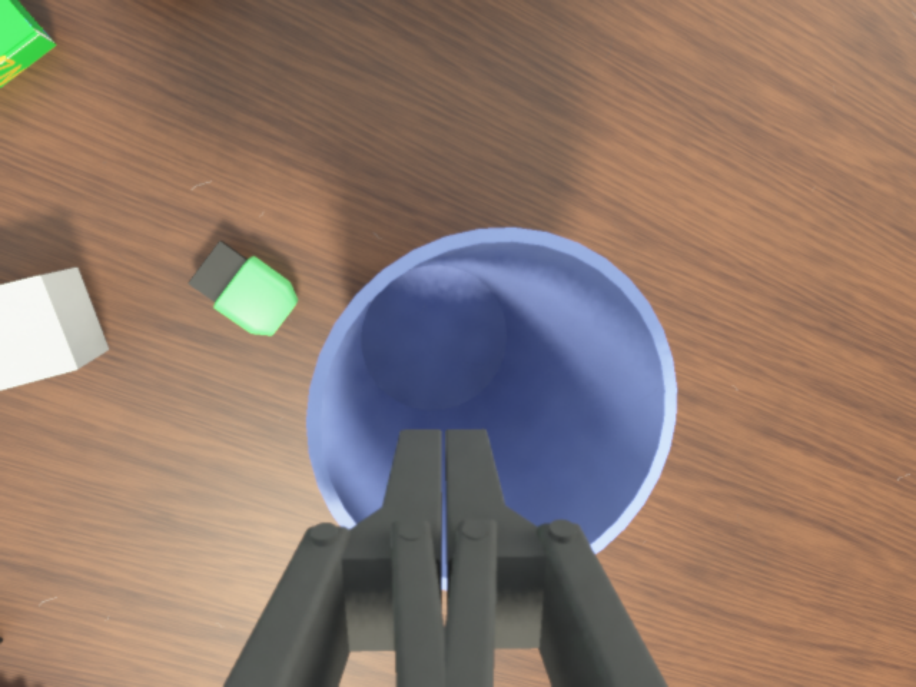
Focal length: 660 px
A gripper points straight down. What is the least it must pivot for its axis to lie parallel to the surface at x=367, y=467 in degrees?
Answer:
8
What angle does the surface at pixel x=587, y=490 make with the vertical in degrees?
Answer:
7
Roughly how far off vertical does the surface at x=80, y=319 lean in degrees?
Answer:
0
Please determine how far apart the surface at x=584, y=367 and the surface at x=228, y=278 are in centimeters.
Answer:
12.2
